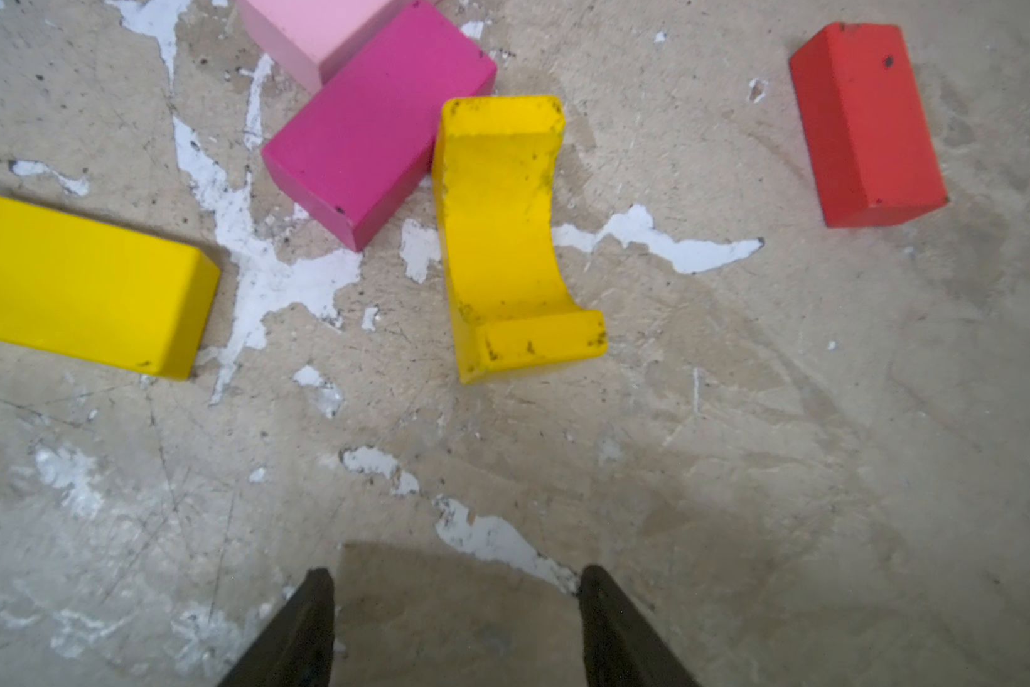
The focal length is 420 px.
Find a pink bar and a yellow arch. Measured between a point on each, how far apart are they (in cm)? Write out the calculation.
Pink bar: pixel (323, 17), depth: about 10.9 cm
Yellow arch: pixel (505, 238), depth: about 11.0 cm
Difference across the image: about 7.1 cm
Depth difference = 11.0 - 10.9 = 0.1 cm
Total distance = sqrt(difference across the image^2 + depth difference^2) = sqrt(7.1^2 + 0.1^2) = 7.1 cm
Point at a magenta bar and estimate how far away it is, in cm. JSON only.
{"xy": [375, 127], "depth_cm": 10.7}
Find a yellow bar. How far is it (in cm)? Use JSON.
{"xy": [36, 271], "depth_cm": 8.9}
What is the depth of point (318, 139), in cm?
10.4
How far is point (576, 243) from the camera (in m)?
0.126
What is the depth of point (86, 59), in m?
0.112
